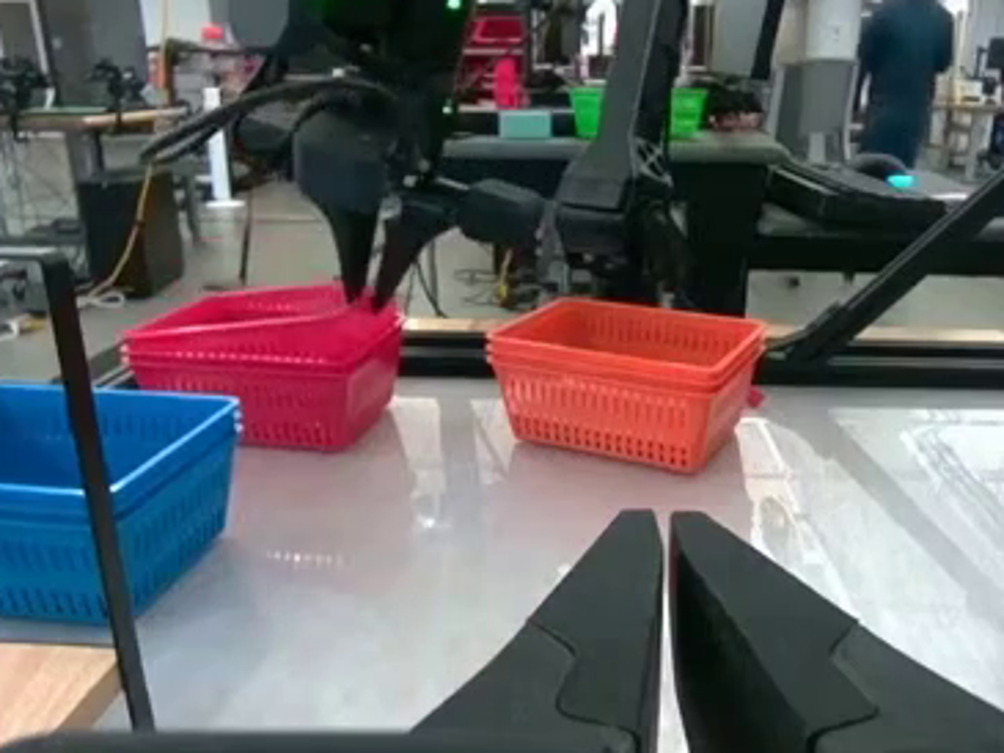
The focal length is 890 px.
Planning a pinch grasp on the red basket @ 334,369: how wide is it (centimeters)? approx. 16.2 cm
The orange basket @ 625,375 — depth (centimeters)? approx. 52.4 cm
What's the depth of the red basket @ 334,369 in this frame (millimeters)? approx. 532 mm
